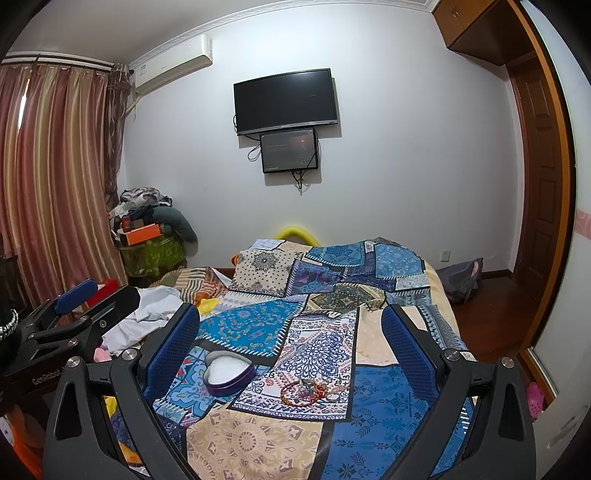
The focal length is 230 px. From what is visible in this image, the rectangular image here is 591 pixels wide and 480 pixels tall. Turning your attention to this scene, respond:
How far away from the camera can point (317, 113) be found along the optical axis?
1.369m

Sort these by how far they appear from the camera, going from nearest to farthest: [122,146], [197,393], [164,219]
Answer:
[197,393] → [164,219] → [122,146]

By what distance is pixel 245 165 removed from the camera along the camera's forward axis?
64.99 inches

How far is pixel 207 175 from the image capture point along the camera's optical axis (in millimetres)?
1727

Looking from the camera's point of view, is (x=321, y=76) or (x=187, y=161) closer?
(x=321, y=76)

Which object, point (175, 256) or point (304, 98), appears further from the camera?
point (175, 256)

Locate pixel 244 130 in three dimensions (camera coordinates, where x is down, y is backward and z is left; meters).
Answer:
(-0.824, -1.496, 0.313)

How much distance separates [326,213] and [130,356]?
164.0cm

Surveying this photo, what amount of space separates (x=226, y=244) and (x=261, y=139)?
903 mm

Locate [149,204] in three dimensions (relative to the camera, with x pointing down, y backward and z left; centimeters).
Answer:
(-31.3, -155.2, 109.1)

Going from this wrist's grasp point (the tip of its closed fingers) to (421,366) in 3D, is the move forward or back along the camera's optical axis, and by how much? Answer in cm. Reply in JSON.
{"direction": "back", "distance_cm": 6.0}

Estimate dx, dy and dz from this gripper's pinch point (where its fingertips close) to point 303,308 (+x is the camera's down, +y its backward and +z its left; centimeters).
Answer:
(14.8, -51.0, -4.4)

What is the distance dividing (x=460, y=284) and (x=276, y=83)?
1957mm

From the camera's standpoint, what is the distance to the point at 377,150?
142.7 centimetres

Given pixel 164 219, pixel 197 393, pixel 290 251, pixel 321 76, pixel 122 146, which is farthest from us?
pixel 122 146

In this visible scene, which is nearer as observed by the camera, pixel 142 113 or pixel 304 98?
pixel 304 98

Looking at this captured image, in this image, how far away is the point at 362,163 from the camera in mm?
1480

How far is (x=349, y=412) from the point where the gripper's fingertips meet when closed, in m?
0.228

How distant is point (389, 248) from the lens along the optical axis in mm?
916

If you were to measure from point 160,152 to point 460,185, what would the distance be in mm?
2568

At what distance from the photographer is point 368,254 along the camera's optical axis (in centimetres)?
94.7

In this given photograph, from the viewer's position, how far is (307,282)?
0.856 m

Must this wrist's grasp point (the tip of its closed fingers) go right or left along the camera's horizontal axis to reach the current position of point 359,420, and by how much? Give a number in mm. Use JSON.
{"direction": "right", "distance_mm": 89}

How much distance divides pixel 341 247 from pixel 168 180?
1.642 meters

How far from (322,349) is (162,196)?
1.822 meters

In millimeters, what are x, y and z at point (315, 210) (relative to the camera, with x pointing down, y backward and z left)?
(-249, -1656, -203)

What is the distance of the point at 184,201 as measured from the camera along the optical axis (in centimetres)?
183.6
